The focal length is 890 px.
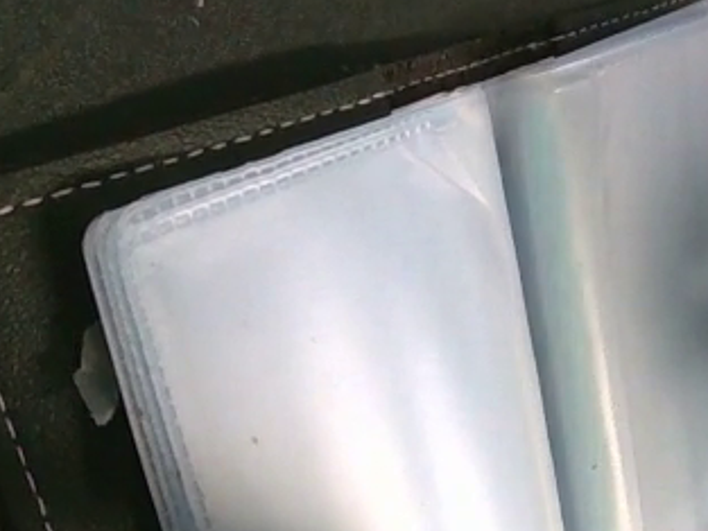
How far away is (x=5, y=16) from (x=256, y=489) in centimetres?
5.3

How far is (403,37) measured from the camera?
0.401ft

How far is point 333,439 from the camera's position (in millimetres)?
98

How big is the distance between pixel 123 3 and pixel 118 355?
0.037 meters

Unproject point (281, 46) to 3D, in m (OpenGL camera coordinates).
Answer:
(-0.009, 0.026, -0.109)

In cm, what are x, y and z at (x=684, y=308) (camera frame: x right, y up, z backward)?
(5.2, -0.7, -14.8)

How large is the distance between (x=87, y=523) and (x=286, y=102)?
5.4 centimetres

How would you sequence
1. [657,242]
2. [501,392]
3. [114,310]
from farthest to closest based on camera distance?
[657,242] > [501,392] > [114,310]

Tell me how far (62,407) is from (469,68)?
0.074 metres

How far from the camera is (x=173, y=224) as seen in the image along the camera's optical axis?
8.6 cm

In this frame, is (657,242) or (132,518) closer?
(132,518)

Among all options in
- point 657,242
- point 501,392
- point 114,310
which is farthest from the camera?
point 657,242

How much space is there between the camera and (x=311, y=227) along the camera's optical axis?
0.319 ft

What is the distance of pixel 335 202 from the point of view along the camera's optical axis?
0.100 meters

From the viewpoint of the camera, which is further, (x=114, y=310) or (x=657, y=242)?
(x=657, y=242)

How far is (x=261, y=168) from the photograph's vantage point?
0.094 m

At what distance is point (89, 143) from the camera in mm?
91

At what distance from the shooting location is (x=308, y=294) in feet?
0.316

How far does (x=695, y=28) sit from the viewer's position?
0.503ft

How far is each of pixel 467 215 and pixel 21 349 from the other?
56 millimetres

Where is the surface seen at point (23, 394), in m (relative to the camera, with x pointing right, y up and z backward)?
(-0.033, -0.013, -0.086)

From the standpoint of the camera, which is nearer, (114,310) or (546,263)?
(114,310)

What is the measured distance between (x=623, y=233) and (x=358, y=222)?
5.1 centimetres
